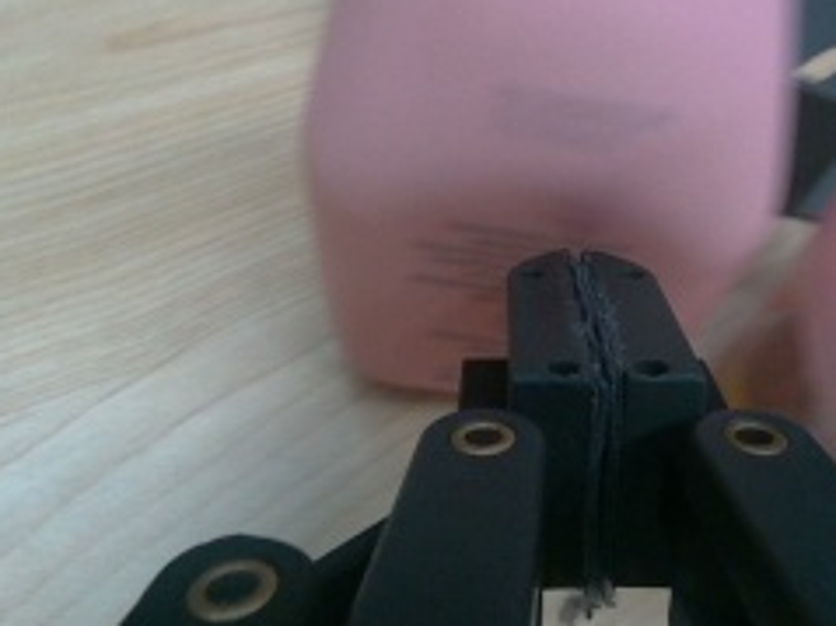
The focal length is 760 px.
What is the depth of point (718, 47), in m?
0.09
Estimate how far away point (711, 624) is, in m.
0.07
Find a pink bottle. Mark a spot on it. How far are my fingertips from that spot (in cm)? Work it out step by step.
Where the fingertips would meet: pixel (568, 344), depth ≈ 11.4 cm
Pink bottle: pixel (550, 103), depth ≈ 8.8 cm
Forward = object depth − fingertip depth = 8.8 − 11.4 = -2.6 cm
Right of the fingertips ≈ -0.4 cm
Down from the fingertips ≈ -3.0 cm
Distance = √(forward² + right² + down²) = √((-2.6)² + (-0.4)² + (-3.0)²) = 4.0 cm
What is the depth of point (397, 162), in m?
0.10
